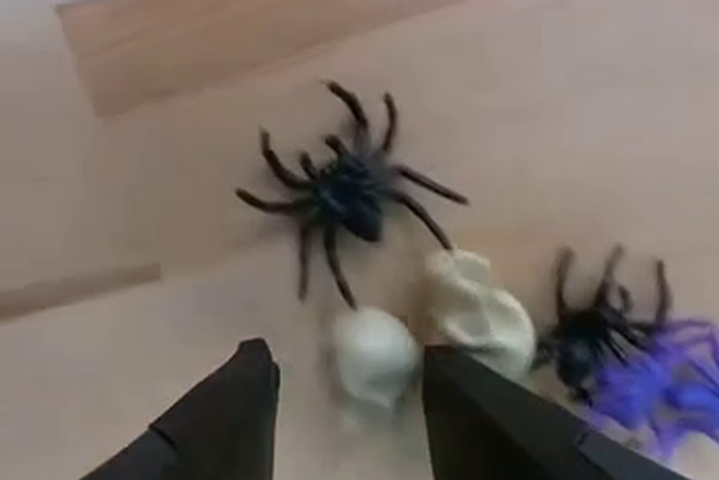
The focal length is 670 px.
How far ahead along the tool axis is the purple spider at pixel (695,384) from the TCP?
1.8 centimeters
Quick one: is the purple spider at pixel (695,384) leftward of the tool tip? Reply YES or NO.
NO
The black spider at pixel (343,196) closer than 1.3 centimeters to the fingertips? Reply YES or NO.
NO
